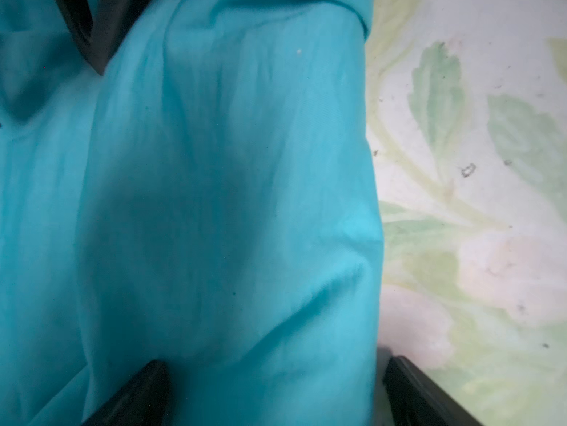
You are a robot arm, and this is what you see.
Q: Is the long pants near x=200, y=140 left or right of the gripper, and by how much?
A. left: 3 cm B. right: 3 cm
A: A
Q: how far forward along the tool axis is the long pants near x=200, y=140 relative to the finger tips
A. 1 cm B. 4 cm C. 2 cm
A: B
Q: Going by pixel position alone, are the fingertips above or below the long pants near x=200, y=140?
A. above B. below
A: B
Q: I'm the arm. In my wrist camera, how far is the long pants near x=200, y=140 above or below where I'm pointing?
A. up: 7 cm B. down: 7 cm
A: A
